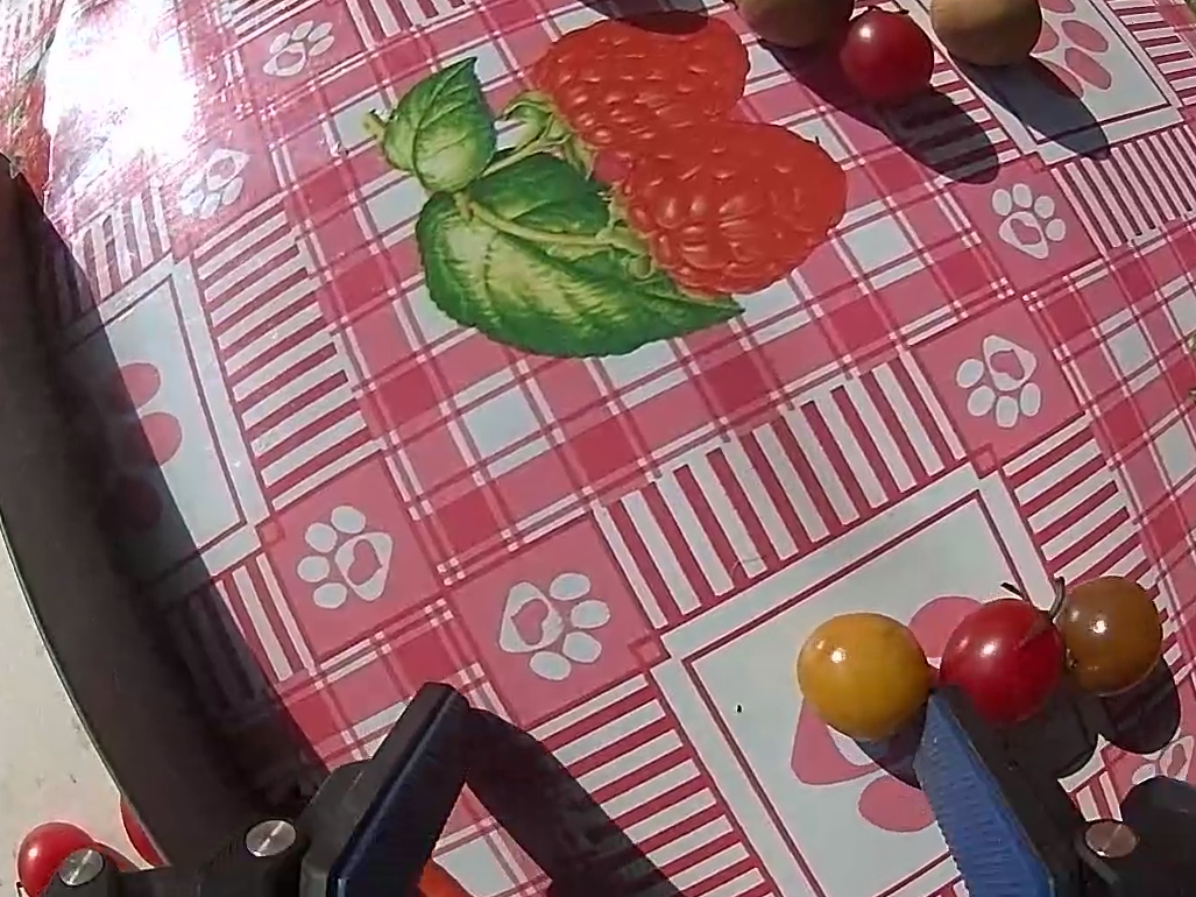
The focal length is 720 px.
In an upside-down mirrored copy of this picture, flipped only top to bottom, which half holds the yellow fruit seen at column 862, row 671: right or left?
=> right
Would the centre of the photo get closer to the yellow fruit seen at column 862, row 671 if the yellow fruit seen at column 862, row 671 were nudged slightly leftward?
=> yes
